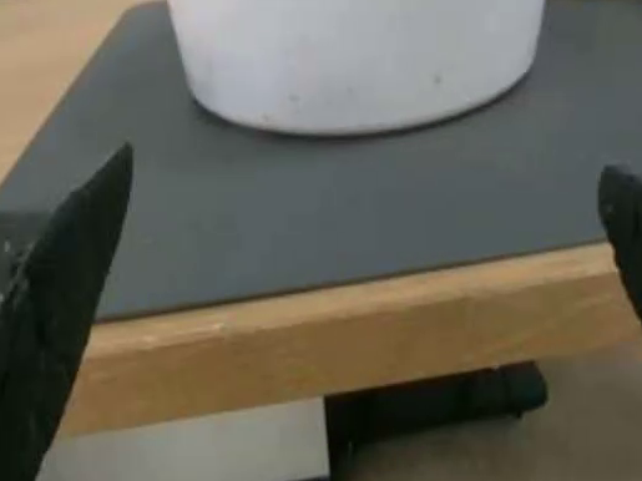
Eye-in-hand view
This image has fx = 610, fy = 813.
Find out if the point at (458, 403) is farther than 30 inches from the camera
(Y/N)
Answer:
Y
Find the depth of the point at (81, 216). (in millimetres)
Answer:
105 millimetres
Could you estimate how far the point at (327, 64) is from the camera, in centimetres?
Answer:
24.0 centimetres
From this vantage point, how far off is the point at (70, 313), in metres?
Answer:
0.101 metres
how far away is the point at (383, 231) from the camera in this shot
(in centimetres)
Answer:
20.5 centimetres
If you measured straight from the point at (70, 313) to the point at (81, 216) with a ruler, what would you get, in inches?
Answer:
0.5 inches
